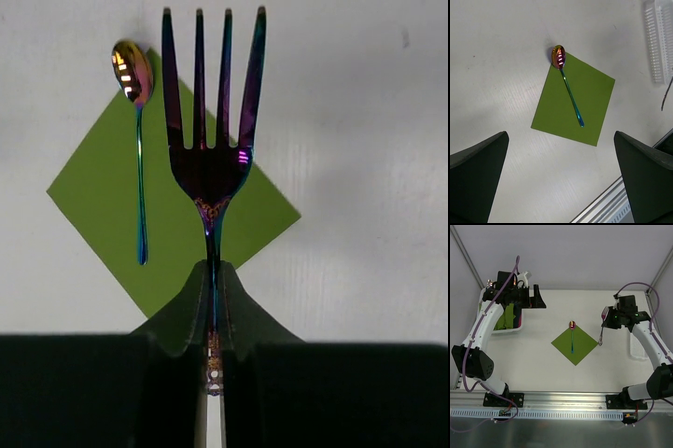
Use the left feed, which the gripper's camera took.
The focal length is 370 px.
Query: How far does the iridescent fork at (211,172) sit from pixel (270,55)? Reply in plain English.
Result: A string stretched from pixel (270,55) to the iridescent fork at (211,172) would measure 21.5 cm.
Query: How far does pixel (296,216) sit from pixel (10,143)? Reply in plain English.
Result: A string stretched from pixel (10,143) to pixel (296,216) would measure 33.2 cm.
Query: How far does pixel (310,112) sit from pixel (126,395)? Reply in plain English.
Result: A string stretched from pixel (126,395) to pixel (310,112) would measure 28.9 cm.
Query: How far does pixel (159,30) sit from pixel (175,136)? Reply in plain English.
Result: A string stretched from pixel (175,136) to pixel (159,30) would measure 25.4 cm.
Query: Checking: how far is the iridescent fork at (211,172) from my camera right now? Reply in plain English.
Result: Looking through the camera, the iridescent fork at (211,172) is about 11.8 cm away.
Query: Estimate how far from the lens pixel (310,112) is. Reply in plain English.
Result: Pixel (310,112) is at a depth of 29.0 cm.
